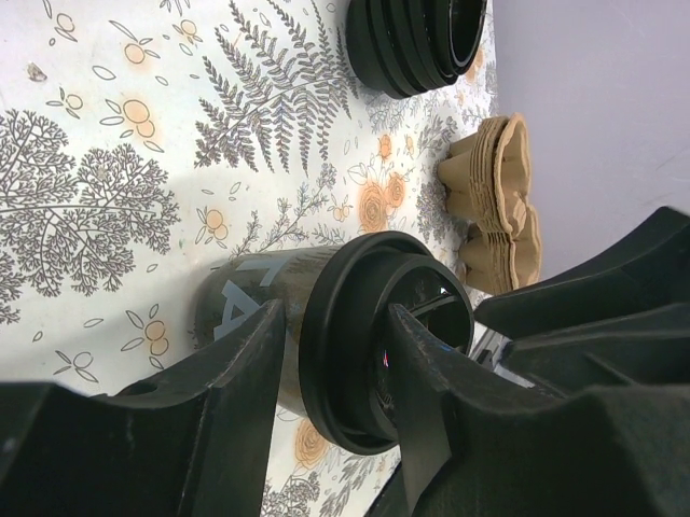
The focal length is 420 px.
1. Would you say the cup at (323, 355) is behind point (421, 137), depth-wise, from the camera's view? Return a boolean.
false
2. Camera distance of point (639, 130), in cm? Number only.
55.4
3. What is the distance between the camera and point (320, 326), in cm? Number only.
13.6
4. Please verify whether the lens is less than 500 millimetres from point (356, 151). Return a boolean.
true
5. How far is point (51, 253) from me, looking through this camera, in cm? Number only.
15.6
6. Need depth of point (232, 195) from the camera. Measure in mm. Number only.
223
